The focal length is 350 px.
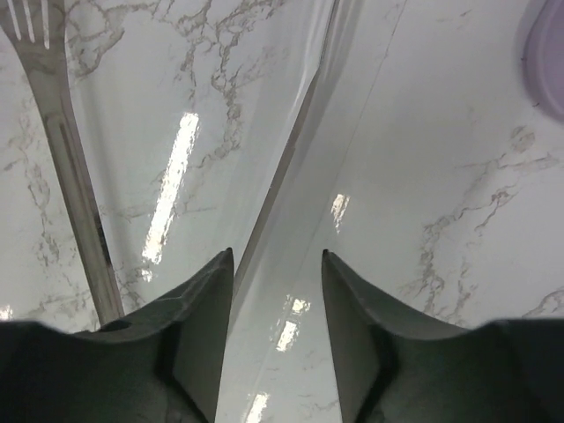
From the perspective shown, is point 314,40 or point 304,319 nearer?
point 314,40

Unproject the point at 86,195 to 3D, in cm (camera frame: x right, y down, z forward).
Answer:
(-10.2, -0.9, 18.0)

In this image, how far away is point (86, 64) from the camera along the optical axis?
6.62 inches

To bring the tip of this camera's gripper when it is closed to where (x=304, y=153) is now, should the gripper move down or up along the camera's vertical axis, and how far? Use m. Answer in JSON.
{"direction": "up", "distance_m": 0.050}

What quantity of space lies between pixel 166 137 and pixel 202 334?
0.374ft

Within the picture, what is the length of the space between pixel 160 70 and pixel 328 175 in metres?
0.10

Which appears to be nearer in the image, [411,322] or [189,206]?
[411,322]

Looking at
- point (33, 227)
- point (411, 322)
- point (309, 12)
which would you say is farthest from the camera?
point (33, 227)

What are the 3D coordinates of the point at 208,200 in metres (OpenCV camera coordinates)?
(-0.038, -0.006, 0.180)

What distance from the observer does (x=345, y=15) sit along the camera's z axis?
0.16 meters

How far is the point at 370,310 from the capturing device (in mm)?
84

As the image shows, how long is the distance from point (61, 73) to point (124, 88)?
3.2cm

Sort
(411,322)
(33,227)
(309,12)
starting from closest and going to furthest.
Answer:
(411,322) → (309,12) → (33,227)

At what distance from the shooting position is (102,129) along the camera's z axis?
6.84 inches

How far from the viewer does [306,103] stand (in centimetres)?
17.0

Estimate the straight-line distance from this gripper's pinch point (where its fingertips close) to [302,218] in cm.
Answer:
3.9

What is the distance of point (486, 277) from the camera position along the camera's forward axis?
0.610 feet

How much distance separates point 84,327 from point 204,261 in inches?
3.22

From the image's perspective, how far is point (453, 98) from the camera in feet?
0.55

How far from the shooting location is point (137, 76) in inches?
6.64

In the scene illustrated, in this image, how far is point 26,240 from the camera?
18.5 cm

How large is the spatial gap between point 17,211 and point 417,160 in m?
0.21

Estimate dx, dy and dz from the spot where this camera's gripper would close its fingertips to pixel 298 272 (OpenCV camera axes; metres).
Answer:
(0.012, 0.012, 0.038)

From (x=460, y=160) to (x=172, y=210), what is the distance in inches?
5.94

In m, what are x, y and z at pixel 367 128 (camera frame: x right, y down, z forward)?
(0.044, -0.042, 0.172)

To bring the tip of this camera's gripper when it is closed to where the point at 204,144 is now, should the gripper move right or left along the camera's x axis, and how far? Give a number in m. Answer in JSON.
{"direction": "left", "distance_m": 0.036}

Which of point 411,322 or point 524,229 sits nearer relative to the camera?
point 411,322
